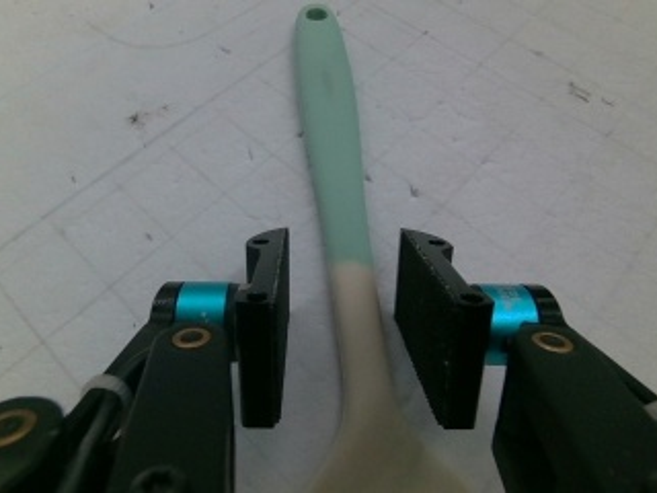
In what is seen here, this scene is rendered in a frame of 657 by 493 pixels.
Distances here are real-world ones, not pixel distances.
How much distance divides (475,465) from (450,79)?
12.0 centimetres

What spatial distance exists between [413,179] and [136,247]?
0.08m

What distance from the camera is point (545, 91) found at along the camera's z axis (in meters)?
0.15

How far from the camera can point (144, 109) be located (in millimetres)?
140

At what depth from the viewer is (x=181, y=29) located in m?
0.16

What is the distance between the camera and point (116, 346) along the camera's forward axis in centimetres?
10.4

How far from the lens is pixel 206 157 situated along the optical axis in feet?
0.43

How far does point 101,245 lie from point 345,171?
0.230 ft

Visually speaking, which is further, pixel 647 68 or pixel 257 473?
pixel 647 68

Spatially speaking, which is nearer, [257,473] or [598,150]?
[257,473]

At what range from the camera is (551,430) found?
0.06m

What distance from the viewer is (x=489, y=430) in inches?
3.54

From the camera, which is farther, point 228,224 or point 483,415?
point 228,224

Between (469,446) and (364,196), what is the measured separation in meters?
0.07

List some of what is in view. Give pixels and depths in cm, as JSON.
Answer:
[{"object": "spoon", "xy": [333, 167], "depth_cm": 12.8}]

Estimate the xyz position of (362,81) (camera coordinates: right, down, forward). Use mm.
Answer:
(11, -56, 152)

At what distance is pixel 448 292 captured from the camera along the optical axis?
0.242 feet

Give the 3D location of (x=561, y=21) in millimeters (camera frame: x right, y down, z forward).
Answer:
(88, -86, 174)
